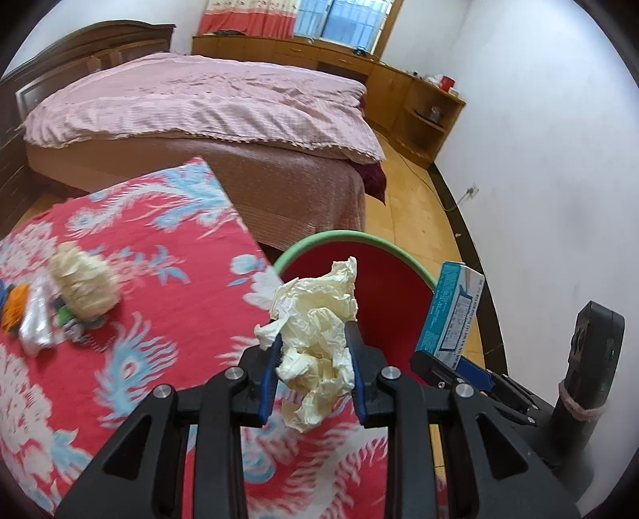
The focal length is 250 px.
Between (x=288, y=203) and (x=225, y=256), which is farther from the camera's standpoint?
(x=288, y=203)

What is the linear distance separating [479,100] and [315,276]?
2091 millimetres

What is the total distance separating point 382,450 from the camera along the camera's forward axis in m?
0.143

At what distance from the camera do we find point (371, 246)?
0.327 meters

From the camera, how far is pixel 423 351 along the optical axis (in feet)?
0.532

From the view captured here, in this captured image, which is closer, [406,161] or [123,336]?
[123,336]

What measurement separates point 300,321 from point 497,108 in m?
1.942

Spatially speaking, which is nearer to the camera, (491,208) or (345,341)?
(345,341)

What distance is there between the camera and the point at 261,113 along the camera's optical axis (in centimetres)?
59.7

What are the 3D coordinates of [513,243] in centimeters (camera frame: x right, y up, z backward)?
(97.3, 10.2, -92.4)

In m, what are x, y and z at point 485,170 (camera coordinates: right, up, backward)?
(1.093, 0.610, -1.233)

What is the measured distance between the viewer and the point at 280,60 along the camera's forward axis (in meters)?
2.058

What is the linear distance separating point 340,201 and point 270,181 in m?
0.201

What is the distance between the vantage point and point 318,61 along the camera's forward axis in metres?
2.050

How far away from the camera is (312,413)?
9.0cm

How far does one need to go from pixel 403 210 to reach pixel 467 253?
483 mm

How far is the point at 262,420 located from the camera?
0.062 m

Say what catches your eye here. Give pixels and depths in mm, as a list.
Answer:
- floral tablecloth (159, 319): 166 mm
